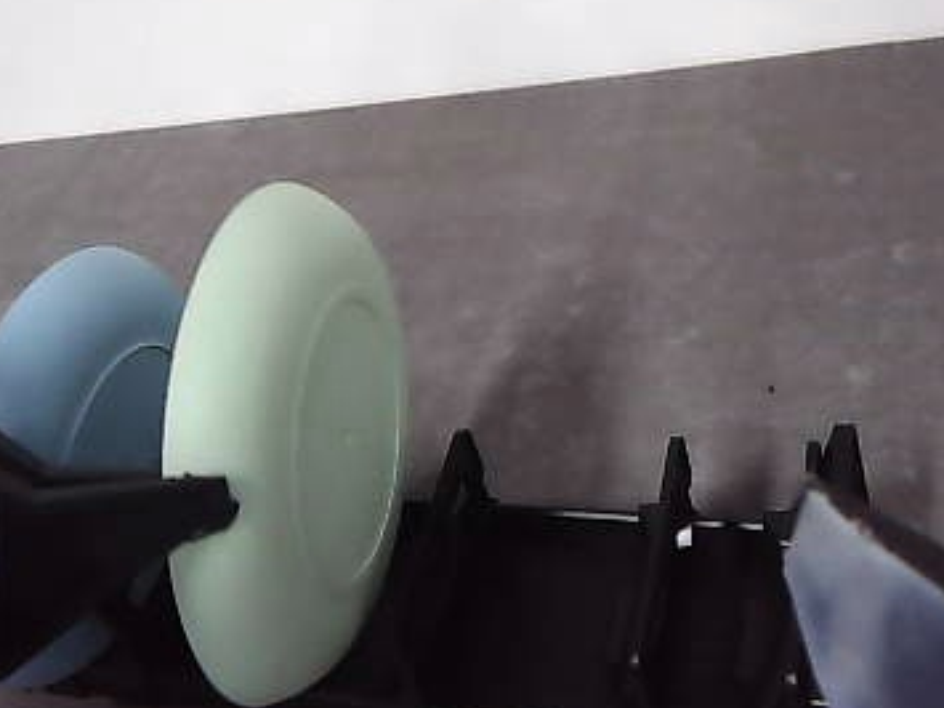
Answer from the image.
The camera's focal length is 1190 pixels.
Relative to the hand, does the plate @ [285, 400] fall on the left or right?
Left, as far as I can tell.

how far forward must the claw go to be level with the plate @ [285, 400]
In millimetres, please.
About 254 mm along the axis.

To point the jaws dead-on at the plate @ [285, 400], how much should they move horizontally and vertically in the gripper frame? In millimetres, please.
It's 36 mm left and 117 mm down.

